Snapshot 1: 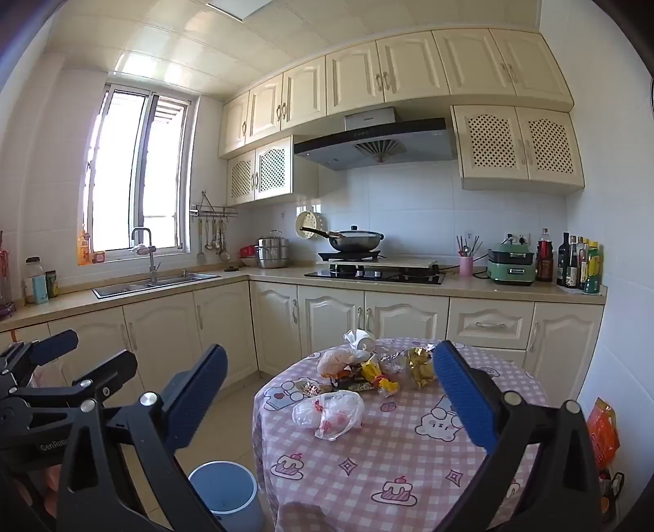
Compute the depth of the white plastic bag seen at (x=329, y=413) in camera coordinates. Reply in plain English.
13.5 inches.
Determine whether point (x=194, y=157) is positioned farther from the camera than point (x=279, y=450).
yes
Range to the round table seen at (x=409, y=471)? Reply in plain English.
That's 9.5 inches.
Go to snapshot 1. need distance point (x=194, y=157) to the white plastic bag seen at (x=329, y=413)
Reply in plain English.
They're about 83.1 inches apart.
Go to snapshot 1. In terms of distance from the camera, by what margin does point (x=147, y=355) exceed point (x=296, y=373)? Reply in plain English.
I'd say 17.6 inches.
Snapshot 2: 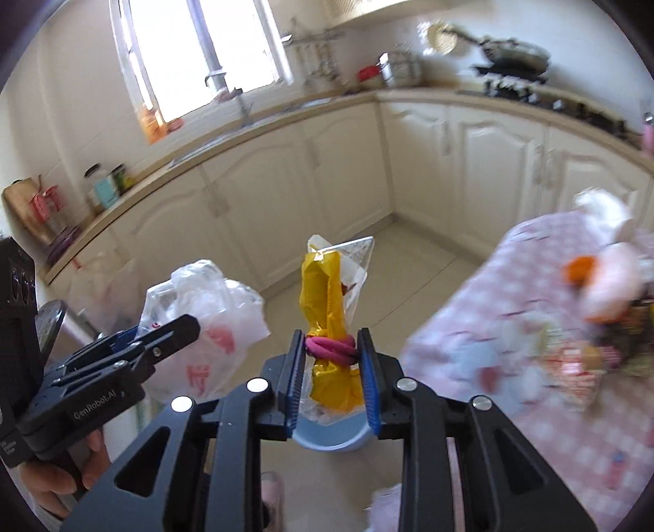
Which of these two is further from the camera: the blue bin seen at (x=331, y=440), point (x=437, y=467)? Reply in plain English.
The blue bin seen at (x=331, y=440) is more distant.
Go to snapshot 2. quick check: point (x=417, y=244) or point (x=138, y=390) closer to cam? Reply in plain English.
It looks like point (x=138, y=390) is nearer.
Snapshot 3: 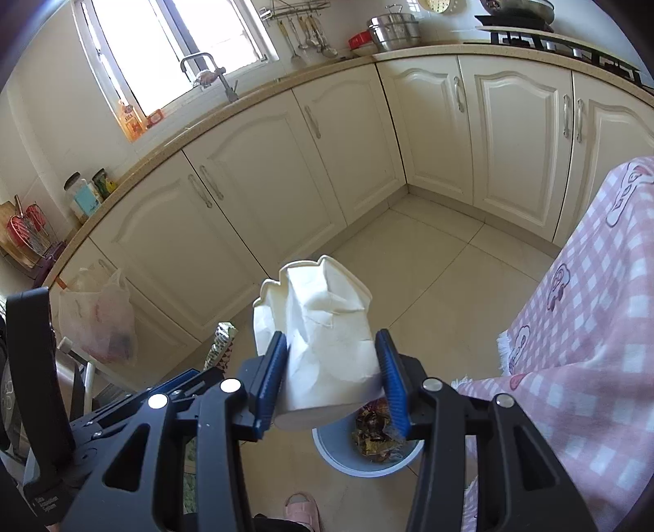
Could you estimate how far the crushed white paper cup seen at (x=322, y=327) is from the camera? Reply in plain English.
Roughly 4.1 inches.
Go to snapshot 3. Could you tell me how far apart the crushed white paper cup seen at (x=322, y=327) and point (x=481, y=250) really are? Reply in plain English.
I get 40.5 inches.
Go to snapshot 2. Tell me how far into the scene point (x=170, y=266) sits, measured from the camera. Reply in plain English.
It's roughly 35.0 inches from the lens.
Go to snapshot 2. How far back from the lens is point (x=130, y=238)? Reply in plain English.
Maybe 29.0 inches.
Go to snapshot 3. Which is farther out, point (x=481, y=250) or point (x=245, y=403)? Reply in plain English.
Point (x=481, y=250) is further away.
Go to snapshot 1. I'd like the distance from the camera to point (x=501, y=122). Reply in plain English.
The depth is 36.6 inches.
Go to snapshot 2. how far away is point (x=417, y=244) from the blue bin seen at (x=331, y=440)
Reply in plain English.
roughly 40.9 inches
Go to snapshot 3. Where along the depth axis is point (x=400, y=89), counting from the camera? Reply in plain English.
I'd say 32.5 inches.
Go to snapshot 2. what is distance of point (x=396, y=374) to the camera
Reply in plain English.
That's 3.3 inches.
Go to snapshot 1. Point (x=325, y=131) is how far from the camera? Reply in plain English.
60.8 inches, roughly.
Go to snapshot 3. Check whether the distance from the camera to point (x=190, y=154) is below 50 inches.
yes
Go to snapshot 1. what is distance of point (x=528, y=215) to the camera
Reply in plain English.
Maybe 46.3 inches.
